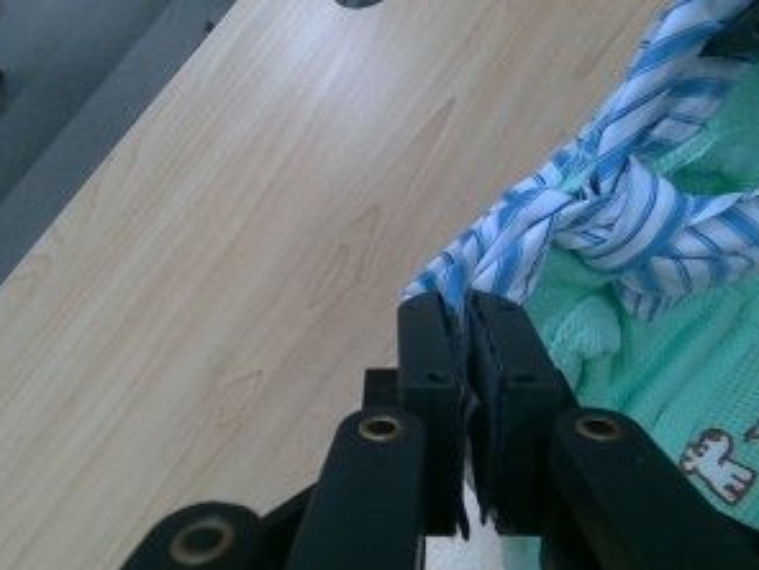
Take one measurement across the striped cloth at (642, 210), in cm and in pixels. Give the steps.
Physical size ≈ 4.0 cm
Opposite edges: (570, 143), (720, 283)
Size in pixels = √((720 − 570)² + (283 − 143)²) = 205 px
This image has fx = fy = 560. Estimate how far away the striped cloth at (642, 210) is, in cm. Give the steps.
Depth = focal length × physical size / size in pixels = 560 × 4.0 / 205 = 10.9 cm
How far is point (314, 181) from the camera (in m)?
0.295
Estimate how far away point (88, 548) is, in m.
0.252
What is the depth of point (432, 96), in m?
0.294
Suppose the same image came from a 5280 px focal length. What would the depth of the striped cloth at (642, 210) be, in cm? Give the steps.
Depth = focal length × physical size / size in pixels = 5280 × 4.0 / 205 = 103.0 cm
